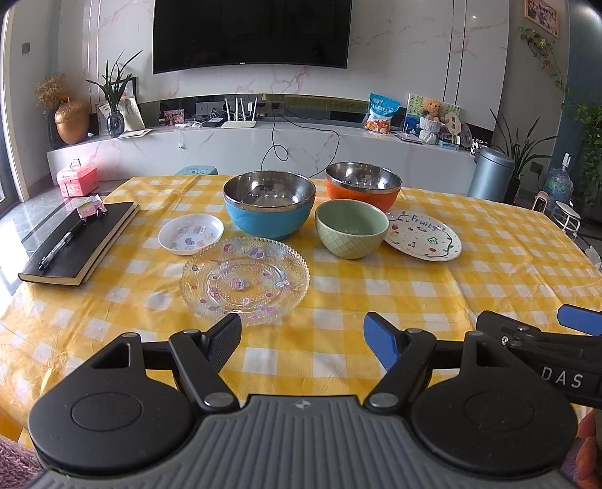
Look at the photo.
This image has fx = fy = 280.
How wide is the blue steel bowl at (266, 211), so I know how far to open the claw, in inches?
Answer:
4.7
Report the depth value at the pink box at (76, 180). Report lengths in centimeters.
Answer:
133.3
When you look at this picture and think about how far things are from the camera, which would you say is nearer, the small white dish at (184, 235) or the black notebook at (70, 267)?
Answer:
black notebook
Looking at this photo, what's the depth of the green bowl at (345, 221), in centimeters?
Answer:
40.1
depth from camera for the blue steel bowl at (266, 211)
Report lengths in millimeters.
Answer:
333
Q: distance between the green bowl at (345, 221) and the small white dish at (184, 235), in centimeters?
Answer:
23.7
